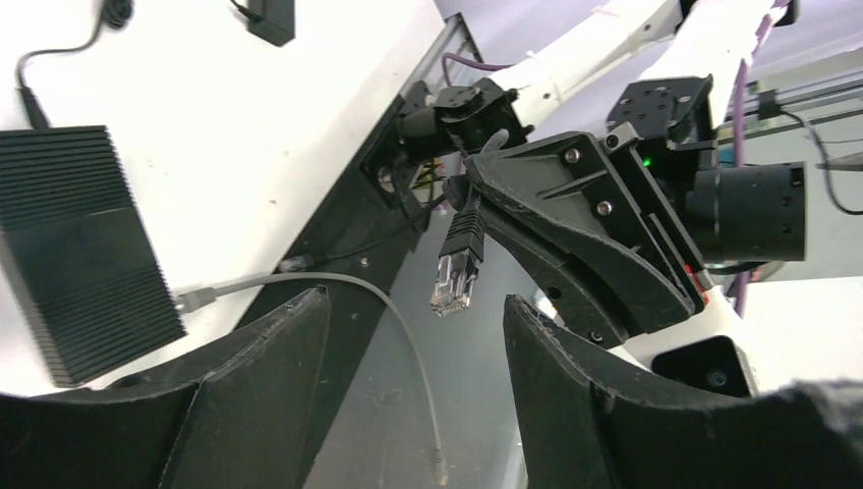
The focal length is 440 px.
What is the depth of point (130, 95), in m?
0.301
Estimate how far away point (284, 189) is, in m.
0.398
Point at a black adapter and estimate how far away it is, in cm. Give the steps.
Pixel: (265, 25)
Edge pixels: (248, 23), (294, 23)
Size in pixels = 294 - 248 = 46 px
Real size ~ 3.9 cm
Depth = focal length * real size / size in pixels = 440 * 3.9 / 46 = 37.3 cm
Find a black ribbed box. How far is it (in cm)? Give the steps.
Pixel: (79, 264)
Edge pixels: (28, 130), (118, 366)
Size in pixels = sqrt((118 - 28)**2 + (366 - 130)**2) = 253 px
Real size ~ 13.7 cm
Depth = focal length * real size / size in pixels = 440 * 13.7 / 253 = 23.8 cm
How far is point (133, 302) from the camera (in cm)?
26.4
